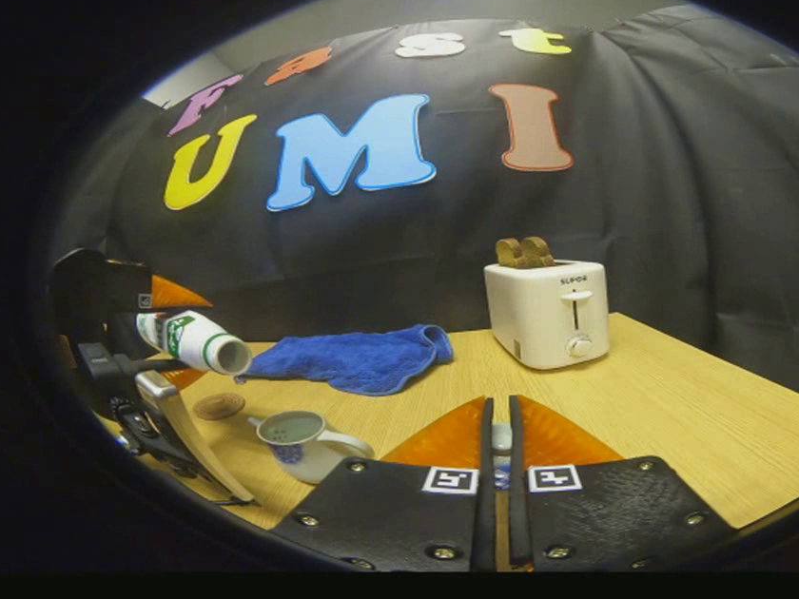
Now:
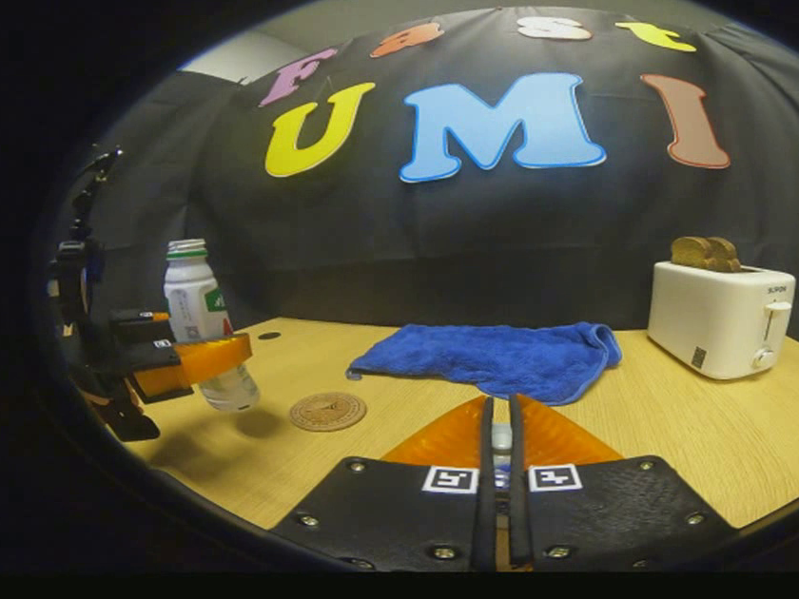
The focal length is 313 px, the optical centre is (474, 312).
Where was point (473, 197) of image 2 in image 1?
[326, 220]
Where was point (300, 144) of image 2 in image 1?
[191, 178]
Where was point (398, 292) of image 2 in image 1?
[273, 310]
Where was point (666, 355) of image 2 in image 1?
[502, 350]
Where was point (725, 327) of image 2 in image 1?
[527, 319]
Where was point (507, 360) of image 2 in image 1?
[352, 360]
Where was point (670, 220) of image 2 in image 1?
[507, 224]
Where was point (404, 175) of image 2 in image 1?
[270, 205]
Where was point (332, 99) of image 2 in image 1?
[221, 131]
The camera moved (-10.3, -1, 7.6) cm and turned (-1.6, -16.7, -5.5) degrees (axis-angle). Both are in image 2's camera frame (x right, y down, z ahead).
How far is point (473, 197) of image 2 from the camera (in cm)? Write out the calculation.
Same point in image 1: (326, 220)
Lens distortion: too large to triangulate
Depth: about 52.2 cm
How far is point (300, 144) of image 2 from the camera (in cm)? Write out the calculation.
Same point in image 1: (191, 178)
Lens distortion: too large to triangulate
Depth: about 57.4 cm
